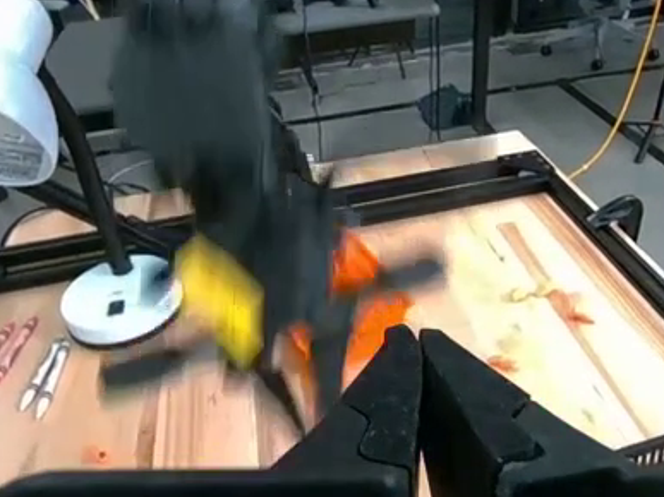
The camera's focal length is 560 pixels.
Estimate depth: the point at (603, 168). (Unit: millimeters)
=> ~2384 mm
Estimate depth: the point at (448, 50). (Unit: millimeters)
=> ~3550 mm
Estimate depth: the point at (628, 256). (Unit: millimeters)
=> ~597 mm
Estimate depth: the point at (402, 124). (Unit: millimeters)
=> ~2861 mm
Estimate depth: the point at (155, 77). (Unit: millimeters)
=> ~232 mm
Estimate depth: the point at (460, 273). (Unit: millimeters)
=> ~627 mm
